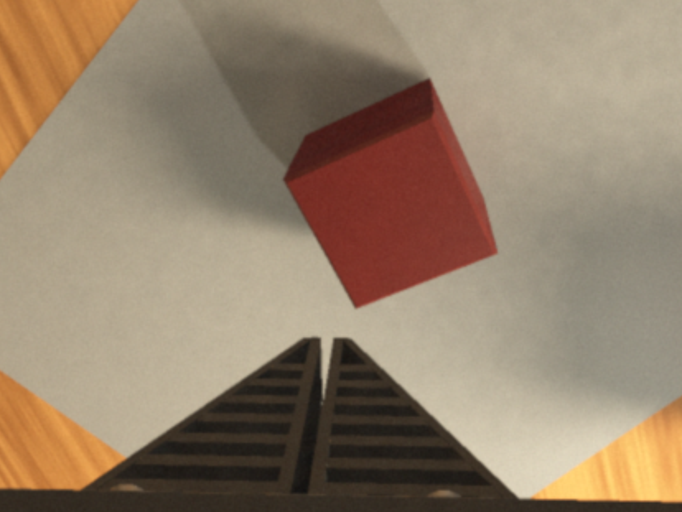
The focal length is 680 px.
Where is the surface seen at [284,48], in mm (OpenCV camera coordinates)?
(-19, -71, 231)

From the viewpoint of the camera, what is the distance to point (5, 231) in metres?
0.27

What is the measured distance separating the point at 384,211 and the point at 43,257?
153 millimetres

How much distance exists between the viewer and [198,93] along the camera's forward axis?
24.1 centimetres

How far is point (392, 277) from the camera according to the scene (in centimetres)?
21.1

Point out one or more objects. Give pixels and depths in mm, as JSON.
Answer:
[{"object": "block", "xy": [391, 196], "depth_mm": 199}]

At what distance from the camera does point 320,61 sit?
23.2cm

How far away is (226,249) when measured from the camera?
268 mm

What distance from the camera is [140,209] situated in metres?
0.26

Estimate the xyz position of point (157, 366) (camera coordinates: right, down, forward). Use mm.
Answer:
(-78, 47, 296)

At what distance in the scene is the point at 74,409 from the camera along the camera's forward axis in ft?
1.02

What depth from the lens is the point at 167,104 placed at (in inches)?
9.61
